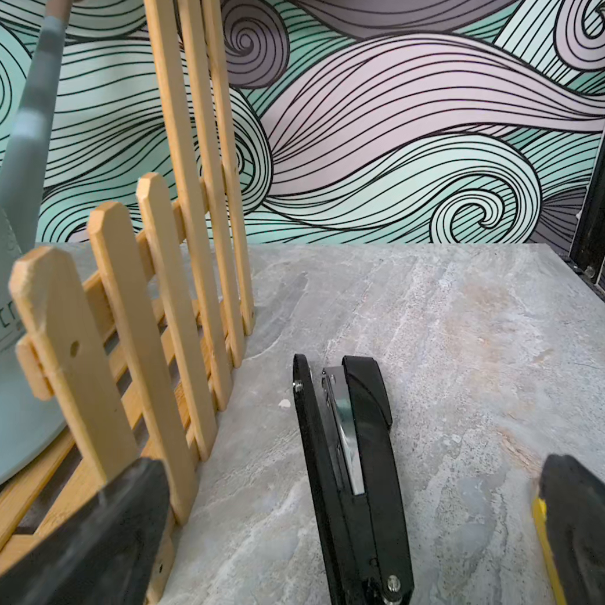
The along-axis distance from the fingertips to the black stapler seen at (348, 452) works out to 3.5 in.
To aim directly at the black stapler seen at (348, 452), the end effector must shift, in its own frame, down.
